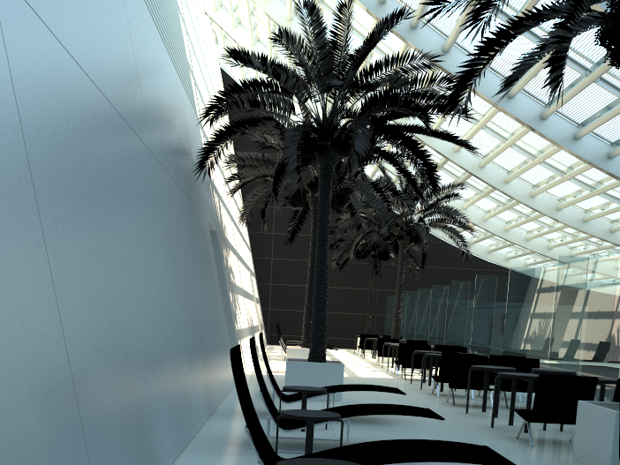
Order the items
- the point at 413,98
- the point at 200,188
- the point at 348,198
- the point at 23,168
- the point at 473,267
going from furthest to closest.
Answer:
the point at 473,267, the point at 348,198, the point at 200,188, the point at 413,98, the point at 23,168

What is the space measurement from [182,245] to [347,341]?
28155 mm

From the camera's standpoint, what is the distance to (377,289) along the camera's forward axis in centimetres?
3844

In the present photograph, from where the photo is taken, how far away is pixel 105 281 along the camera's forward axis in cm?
559

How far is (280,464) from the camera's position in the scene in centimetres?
437

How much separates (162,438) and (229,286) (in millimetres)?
11899

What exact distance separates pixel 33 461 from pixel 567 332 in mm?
11324

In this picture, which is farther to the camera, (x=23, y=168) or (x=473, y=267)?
(x=473, y=267)

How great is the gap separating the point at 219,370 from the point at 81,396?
819 centimetres

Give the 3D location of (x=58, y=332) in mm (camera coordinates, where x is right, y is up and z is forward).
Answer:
(-1383, -534, 4186)

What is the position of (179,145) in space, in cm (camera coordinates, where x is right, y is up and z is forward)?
(-209, 135, 1288)

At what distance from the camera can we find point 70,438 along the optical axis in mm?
3949

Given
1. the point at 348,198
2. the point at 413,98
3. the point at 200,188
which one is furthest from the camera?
the point at 348,198

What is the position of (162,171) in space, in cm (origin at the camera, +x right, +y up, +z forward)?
(-186, 74, 1002)

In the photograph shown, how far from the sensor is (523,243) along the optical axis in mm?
32151

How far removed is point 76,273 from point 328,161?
9323 millimetres

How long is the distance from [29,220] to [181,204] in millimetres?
7386

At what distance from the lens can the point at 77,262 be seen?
4.92 meters

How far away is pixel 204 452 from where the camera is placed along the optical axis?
7381 millimetres

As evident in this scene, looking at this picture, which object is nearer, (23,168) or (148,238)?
(23,168)

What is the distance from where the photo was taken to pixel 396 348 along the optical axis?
23158 mm

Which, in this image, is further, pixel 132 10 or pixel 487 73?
pixel 487 73

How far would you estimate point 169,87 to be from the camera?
42.4ft
